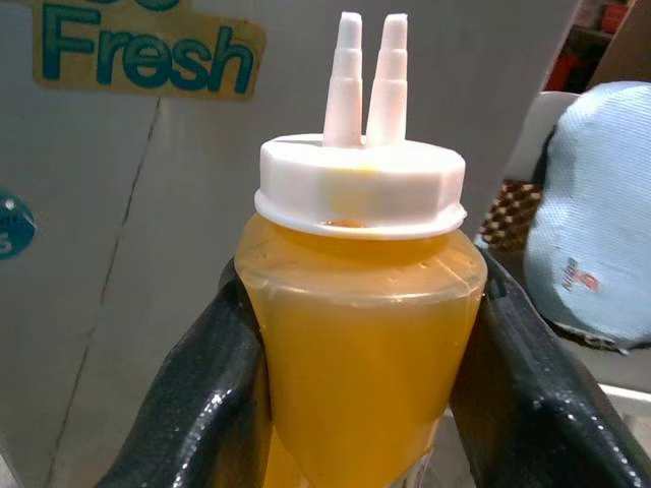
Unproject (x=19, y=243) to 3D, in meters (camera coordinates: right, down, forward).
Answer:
(-0.199, 0.001, 0.266)

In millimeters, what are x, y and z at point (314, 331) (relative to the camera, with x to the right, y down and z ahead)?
(-1, 13, 61)

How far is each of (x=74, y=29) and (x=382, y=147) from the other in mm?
216

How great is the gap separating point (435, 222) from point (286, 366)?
33 millimetres

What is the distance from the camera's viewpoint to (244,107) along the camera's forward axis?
0.847 feet

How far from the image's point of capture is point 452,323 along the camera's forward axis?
6.4 centimetres

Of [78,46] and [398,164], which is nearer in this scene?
[398,164]

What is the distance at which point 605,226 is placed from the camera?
0.727 meters

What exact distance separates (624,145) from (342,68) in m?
0.866

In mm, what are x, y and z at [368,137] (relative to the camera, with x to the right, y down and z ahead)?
(8, -18, 70)

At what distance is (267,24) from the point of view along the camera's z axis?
23.5 cm

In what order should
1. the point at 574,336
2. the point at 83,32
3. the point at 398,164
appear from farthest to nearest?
the point at 574,336 > the point at 83,32 > the point at 398,164

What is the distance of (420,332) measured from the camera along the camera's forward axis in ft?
0.204

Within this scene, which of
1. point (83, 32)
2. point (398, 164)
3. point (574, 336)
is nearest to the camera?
point (398, 164)

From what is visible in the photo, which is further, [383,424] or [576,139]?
[576,139]

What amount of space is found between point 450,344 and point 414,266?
14 mm

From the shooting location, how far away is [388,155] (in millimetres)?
63

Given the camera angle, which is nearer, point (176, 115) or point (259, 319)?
point (259, 319)

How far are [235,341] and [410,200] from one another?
33mm

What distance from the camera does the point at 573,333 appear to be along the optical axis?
2.360 ft

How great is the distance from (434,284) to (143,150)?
241 mm

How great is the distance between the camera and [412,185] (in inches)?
2.33

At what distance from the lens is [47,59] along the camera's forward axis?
0.693 feet
